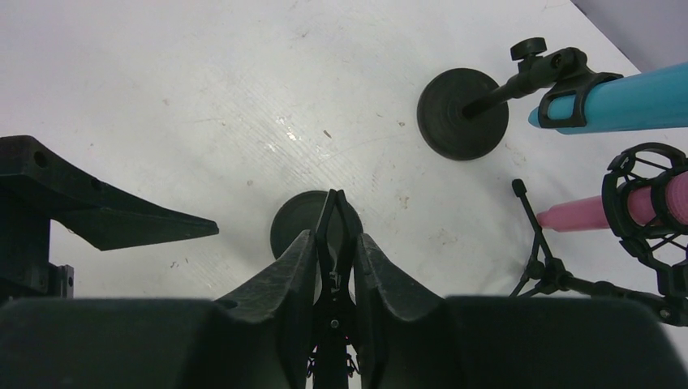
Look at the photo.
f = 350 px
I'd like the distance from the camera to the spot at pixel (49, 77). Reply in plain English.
The spot at pixel (49, 77) is at a depth of 404 millimeters.
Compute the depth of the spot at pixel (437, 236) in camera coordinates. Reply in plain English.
Looking through the camera, the spot at pixel (437, 236) is about 441 millimeters away.
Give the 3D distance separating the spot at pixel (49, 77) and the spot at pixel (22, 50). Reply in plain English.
Measured in 3D, the distance from the spot at pixel (49, 77) to the spot at pixel (22, 50) is 42 millimeters.
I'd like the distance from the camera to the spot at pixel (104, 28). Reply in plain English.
Relative to the camera, the spot at pixel (104, 28) sits at a depth of 411 millimeters.
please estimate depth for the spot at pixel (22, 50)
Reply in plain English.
The estimated depth of the spot at pixel (22, 50) from the camera is 402 millimeters.
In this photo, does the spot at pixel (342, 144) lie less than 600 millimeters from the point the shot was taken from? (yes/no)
yes
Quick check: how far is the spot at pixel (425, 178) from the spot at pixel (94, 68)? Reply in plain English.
The spot at pixel (94, 68) lies at a distance from the spot at pixel (425, 178) of about 417 millimeters.
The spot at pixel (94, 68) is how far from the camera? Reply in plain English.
The depth of the spot at pixel (94, 68) is 409 millimeters.
